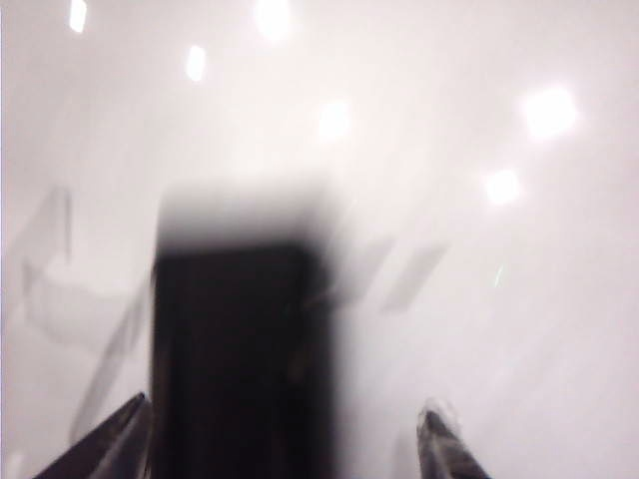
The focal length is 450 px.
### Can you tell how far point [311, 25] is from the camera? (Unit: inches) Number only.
6.8

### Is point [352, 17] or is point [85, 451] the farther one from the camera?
point [352, 17]

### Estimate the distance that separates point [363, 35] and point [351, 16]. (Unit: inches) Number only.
0.3

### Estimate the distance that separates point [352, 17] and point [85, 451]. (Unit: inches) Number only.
6.3

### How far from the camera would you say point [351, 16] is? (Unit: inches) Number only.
6.7

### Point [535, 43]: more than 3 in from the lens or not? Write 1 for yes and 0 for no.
1

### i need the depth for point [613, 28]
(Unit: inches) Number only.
6.2

